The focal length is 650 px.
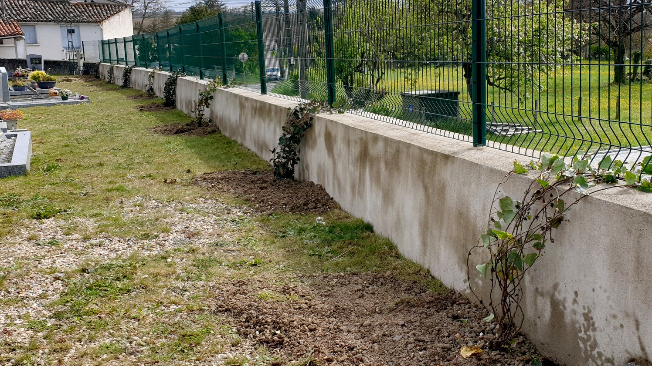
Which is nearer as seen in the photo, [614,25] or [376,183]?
[614,25]

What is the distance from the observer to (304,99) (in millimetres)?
8114

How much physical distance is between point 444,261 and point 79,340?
2.30m

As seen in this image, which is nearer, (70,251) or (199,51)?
(70,251)

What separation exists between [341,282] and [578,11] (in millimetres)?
2454

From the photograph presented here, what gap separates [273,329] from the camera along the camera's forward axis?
12.9 feet

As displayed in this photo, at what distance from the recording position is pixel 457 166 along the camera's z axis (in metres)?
4.09

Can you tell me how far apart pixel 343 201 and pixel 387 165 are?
1283 mm

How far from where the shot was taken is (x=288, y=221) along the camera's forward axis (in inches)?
248

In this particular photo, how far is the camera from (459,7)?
14.2 ft

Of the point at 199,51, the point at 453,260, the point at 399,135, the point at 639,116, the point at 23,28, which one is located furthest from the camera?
the point at 23,28

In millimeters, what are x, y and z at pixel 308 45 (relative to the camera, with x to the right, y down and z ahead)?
(-202, -1613, 7597)

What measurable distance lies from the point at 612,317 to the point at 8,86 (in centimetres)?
2298

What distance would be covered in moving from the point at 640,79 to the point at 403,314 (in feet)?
6.44

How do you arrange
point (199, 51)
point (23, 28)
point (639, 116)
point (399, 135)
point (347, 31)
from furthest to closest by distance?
point (23, 28) → point (199, 51) → point (347, 31) → point (399, 135) → point (639, 116)

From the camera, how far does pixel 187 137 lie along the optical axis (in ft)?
39.5

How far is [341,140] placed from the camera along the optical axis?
634 cm

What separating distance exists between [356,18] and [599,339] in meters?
4.03

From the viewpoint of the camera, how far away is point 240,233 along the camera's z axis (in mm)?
6004

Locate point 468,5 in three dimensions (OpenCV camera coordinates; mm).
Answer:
(948, -1186, 4255)

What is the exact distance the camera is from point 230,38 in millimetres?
11602

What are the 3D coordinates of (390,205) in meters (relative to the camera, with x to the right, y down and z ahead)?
(0.52, 0.18, 5.23)

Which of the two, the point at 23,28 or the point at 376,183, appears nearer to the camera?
the point at 376,183
